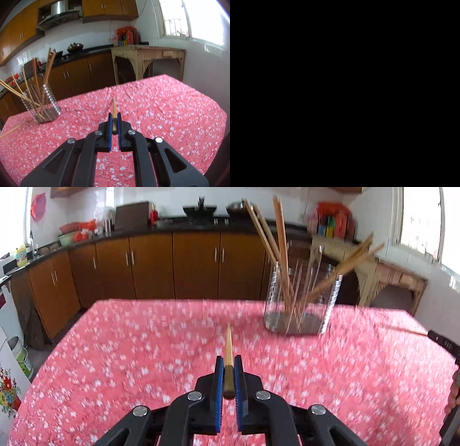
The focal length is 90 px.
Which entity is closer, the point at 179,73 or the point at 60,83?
the point at 179,73

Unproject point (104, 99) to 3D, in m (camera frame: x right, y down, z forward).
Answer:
(-0.041, 0.023, 0.344)

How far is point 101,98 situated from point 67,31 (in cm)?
180.9

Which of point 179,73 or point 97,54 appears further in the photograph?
point 97,54

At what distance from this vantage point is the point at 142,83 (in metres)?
0.438

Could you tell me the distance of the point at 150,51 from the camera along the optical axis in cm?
63.6

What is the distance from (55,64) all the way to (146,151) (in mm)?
1436

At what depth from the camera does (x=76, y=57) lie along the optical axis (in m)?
1.143

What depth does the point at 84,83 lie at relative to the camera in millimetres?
1370

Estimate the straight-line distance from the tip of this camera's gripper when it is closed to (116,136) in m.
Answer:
0.095

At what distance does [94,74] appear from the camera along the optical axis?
4.457 ft

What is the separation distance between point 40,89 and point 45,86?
0.024 metres

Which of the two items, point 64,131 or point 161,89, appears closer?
point 64,131

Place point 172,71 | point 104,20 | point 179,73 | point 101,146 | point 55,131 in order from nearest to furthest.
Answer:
point 101,146 < point 55,131 < point 179,73 < point 172,71 < point 104,20

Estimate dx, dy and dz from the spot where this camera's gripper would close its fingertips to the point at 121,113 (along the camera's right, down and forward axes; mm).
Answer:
(20, 23, 141)

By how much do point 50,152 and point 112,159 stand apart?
170 millimetres

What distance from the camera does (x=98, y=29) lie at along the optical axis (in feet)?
4.818

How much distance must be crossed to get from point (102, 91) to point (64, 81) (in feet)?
3.678

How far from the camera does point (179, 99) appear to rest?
0.934 ft

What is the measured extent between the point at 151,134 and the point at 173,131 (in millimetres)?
63

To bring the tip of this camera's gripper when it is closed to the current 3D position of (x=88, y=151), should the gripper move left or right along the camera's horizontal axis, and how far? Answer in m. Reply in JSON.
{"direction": "left", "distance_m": 0.021}

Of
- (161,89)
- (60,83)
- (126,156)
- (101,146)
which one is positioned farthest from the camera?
(60,83)

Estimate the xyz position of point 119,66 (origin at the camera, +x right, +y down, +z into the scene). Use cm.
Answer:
(8.1, -43.4, 135.2)

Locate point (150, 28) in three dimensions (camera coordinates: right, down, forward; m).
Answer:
(0.646, -1.168, 1.168)

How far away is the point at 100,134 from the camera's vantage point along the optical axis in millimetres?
76

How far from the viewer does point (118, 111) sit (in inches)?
10.96

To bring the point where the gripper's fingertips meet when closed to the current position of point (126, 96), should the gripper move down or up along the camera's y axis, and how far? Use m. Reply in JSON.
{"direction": "up", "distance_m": 0.027}
